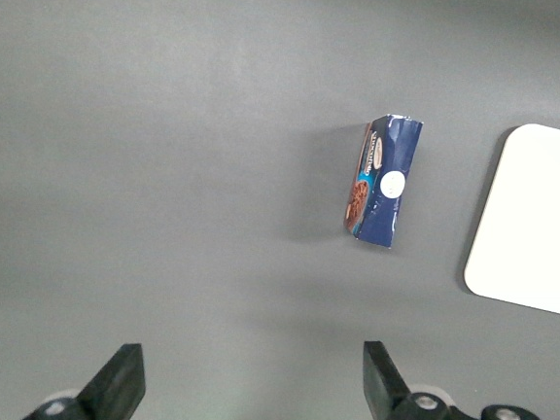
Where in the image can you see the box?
(384, 181)

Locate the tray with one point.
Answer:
(538, 222)

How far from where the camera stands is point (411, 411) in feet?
0.323

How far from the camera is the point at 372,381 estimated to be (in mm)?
130

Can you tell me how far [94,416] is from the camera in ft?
0.354

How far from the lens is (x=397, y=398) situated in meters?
0.109

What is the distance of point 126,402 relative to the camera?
0.130 m
